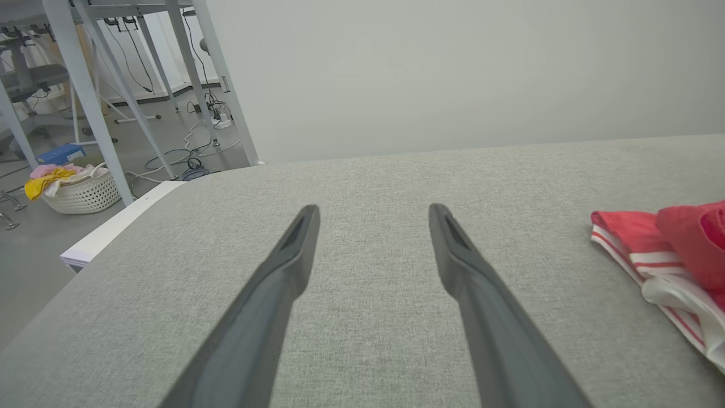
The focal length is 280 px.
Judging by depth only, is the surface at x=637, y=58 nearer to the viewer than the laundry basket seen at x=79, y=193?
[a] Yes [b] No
a
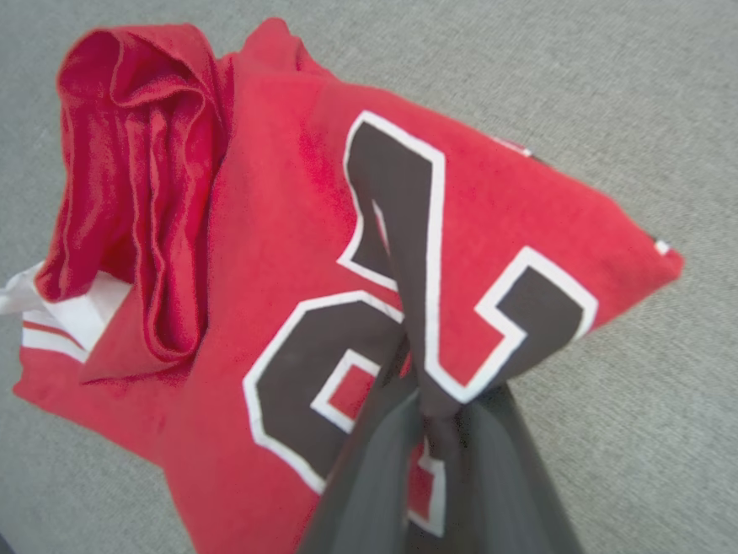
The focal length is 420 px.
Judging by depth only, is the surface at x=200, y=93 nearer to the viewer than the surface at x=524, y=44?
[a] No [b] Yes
b
